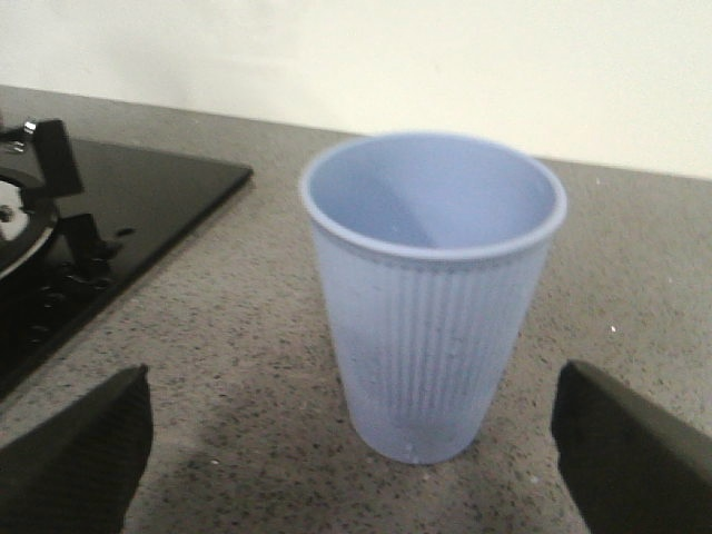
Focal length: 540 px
How would you describe where the light blue ribbed cup is, relative to the fingers, on all three gripper axes in cm?
Shift 1.9 cm right, 0.6 cm up and 3.9 cm forward.
